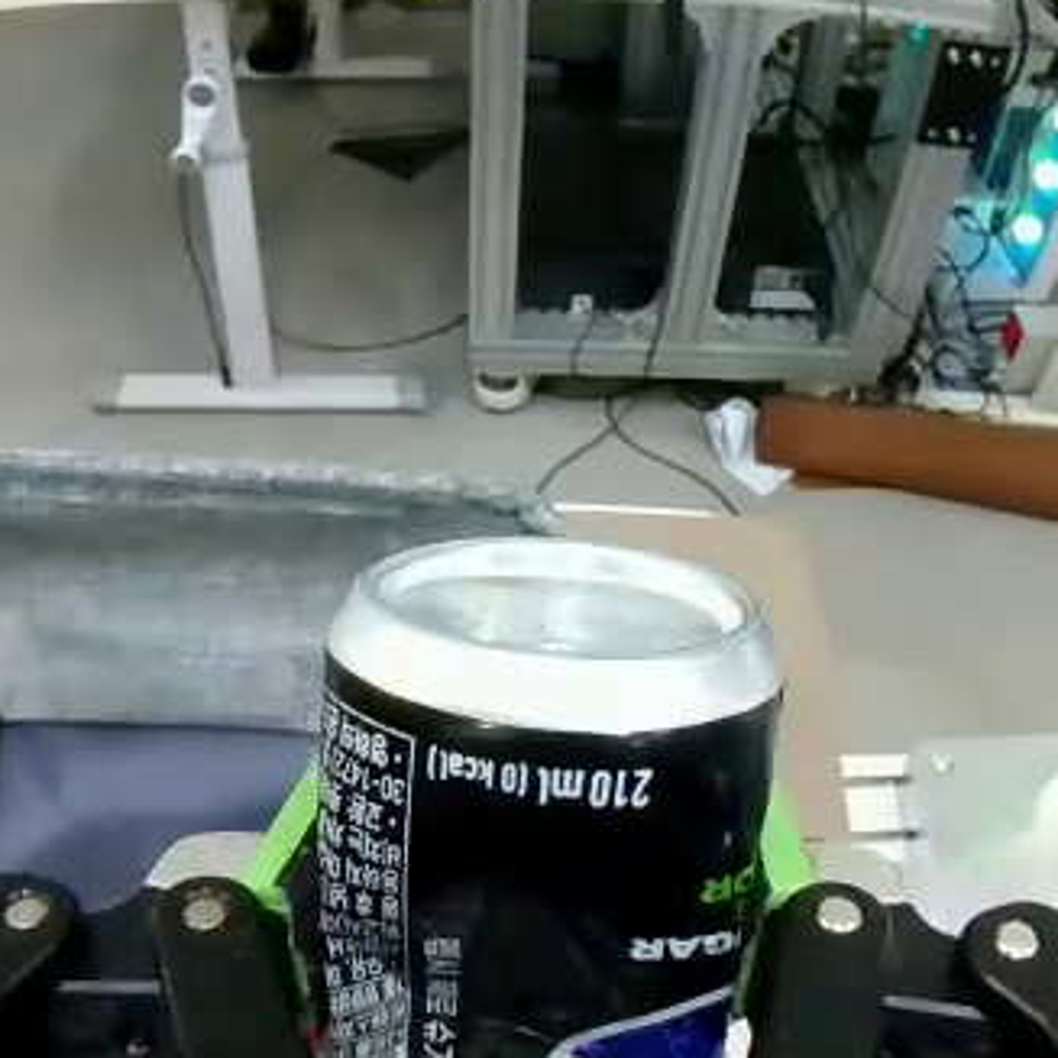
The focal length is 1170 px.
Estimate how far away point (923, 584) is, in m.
1.416
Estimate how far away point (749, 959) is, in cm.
11.0
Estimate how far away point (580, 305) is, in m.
1.607
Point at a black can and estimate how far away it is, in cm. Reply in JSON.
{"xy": [551, 710], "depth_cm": 10.4}
